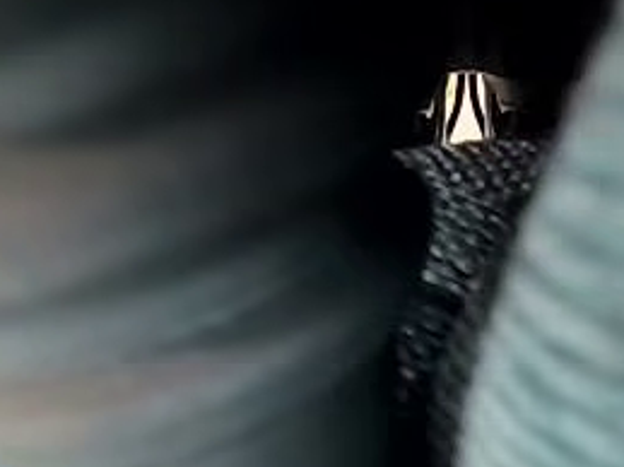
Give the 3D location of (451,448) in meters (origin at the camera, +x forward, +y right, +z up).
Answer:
(0.060, 0.012, -0.018)

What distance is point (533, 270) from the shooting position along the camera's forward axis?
0.05m

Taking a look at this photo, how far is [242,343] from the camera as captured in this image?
0.174 ft

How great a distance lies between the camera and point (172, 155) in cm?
4.8

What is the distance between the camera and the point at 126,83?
0.05 metres

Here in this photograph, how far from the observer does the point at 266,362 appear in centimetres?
5.4

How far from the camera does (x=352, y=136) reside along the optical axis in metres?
0.05

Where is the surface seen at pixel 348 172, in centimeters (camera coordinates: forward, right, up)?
(5.4, 0.3, 0.4)

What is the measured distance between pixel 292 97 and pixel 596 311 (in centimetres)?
2.4

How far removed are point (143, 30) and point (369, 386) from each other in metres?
0.03

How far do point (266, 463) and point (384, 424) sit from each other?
1.1 centimetres

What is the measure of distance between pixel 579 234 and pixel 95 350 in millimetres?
33

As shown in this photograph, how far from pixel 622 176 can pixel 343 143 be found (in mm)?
19

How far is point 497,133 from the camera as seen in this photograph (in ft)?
0.34

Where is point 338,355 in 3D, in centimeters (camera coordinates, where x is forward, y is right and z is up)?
(5.6, 0.2, -0.9)

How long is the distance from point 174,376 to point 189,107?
0.02 meters

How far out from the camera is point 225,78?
47 millimetres

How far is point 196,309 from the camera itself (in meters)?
0.05
